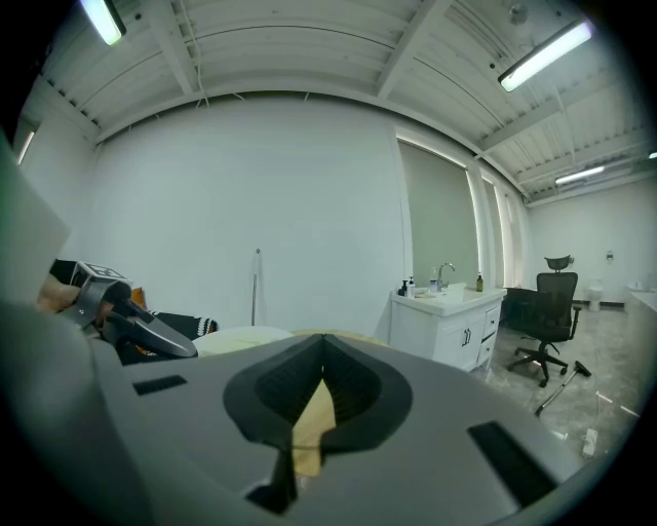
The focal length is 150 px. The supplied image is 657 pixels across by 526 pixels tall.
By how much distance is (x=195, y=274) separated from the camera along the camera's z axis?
36.27 inches

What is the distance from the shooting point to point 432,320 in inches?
29.47

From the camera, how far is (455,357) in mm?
746

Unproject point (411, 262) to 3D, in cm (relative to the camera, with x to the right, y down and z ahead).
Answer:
(69.3, 0.7, 120.6)

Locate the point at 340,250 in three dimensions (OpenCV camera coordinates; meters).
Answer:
(0.088, -0.082, 1.102)

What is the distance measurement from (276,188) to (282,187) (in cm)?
4.6

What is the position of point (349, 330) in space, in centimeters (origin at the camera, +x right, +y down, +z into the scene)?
(15.9, 50.6, 108.5)

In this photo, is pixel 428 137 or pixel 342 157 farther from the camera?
pixel 428 137

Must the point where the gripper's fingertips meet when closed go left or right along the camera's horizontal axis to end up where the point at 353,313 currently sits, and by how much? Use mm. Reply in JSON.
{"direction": "right", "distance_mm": 194}

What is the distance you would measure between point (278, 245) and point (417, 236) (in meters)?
1.250

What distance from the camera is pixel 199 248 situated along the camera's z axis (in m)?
0.933

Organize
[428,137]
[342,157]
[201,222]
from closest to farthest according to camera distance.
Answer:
[201,222], [342,157], [428,137]

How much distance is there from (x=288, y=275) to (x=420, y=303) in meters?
0.861

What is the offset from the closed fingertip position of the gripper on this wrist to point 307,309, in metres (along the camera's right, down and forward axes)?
(-0.135, 0.279, 0.936)

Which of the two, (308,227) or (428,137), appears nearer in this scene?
(308,227)

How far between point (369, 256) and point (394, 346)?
732mm

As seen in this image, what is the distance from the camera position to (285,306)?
1019 millimetres

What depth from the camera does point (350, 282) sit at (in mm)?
1104

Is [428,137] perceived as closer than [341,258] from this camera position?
No

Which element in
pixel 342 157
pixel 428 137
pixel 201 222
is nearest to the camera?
pixel 201 222

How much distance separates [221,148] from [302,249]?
1118 millimetres

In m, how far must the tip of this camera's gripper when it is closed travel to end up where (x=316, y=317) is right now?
1.005

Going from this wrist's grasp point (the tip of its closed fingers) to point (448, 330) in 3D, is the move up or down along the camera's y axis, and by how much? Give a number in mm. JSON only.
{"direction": "down", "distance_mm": 344}

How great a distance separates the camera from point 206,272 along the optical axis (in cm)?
93.8

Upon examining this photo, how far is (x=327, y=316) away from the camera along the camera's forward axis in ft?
3.487

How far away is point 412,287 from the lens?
1035mm

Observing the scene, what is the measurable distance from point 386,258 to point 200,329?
1442mm
